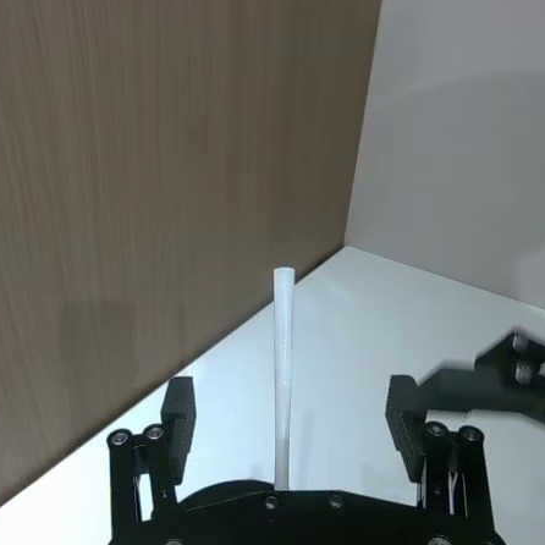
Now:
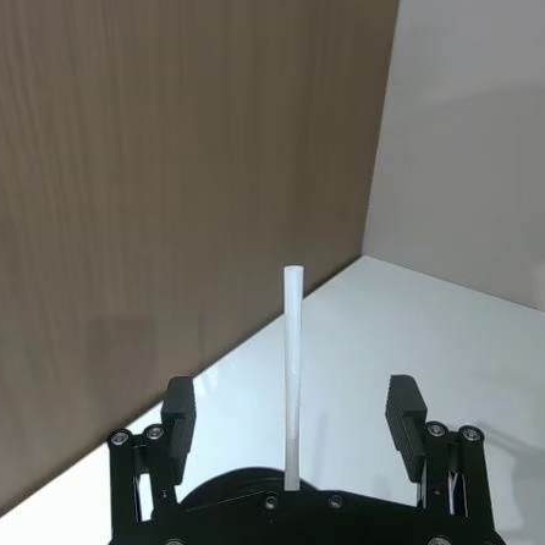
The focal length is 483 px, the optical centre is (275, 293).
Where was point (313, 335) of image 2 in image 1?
[298, 328]
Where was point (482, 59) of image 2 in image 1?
[467, 45]
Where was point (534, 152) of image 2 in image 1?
[520, 140]
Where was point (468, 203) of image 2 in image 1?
[453, 193]
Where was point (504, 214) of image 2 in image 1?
[489, 204]
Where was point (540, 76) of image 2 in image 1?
[527, 63]
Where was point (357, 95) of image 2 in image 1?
[341, 81]
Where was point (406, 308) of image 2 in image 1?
[391, 300]
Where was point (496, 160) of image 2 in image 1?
[482, 149]
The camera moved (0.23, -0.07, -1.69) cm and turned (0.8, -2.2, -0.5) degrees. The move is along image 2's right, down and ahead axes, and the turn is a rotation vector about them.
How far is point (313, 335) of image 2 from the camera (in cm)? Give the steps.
Same point in image 1: (298, 328)
Lens distortion: small
Without the rotation = (298, 328) rotated by (-0.8, 2.2, 0.5) degrees = (316, 335)
Disparity in x = 316 − 313 = 3 px, too small to triangulate
Depth by eye ≈ 54.5 cm
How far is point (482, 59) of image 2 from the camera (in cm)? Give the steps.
Same point in image 1: (467, 45)
Lens distortion: small
Without the rotation = (467, 45) rotated by (-0.8, 2.2, 0.5) degrees = (490, 51)
Disparity in x = 490 − 482 = 8 px, too small to triangulate
Depth by eye ≈ 56.0 cm
